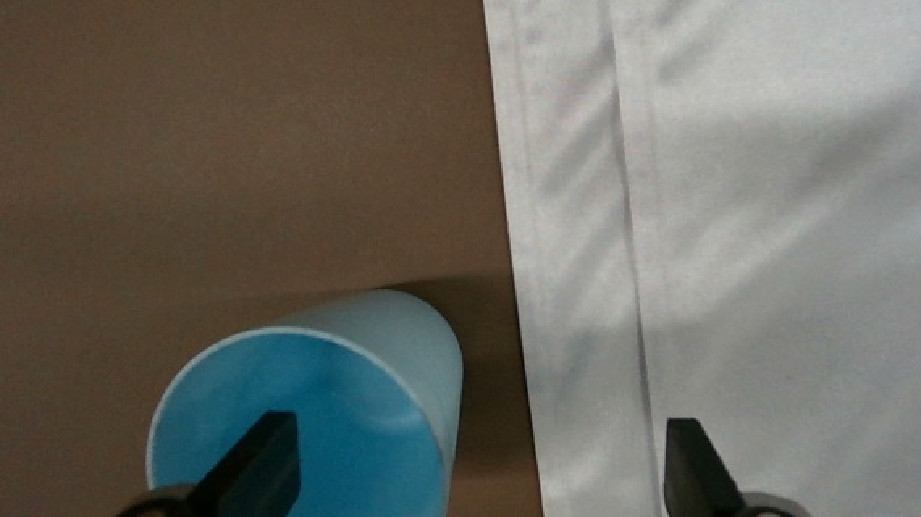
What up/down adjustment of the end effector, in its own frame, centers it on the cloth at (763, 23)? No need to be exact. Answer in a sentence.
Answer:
The up/down move of the end effector in its own frame that lines it up with the cloth at (763, 23) is 12 centimetres up.
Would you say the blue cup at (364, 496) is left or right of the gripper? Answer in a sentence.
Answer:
With the gripper as reference, the blue cup at (364, 496) sits to the left.
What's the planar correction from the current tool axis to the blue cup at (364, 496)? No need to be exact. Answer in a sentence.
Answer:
The alignment correction needed for the blue cup at (364, 496) in the tool frame is 4 centimetres to the left and 3 centimetres down.
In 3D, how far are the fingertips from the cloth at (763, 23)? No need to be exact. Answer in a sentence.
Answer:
Right now, the cloth at (763, 23) is 16 centimetres from the gripper tips.
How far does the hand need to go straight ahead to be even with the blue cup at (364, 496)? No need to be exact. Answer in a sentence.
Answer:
The remaining forward travel before the fingers are even with the blue cup at (364, 496) is 3 centimetres.
